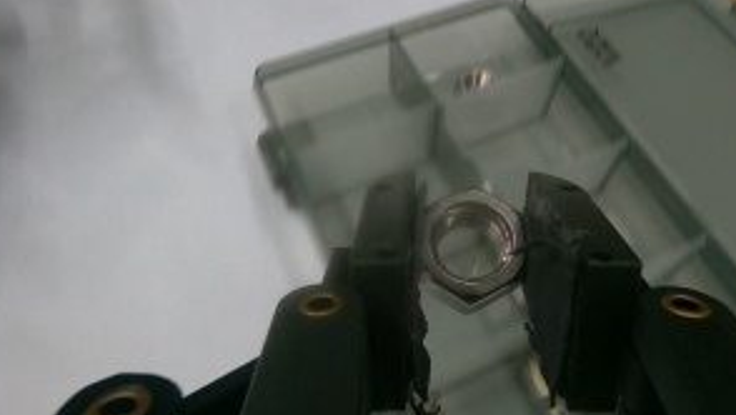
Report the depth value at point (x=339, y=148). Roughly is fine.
About 22 centimeters.
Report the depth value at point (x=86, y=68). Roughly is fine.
About 30 centimeters.
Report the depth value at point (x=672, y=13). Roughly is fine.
About 29 centimeters.
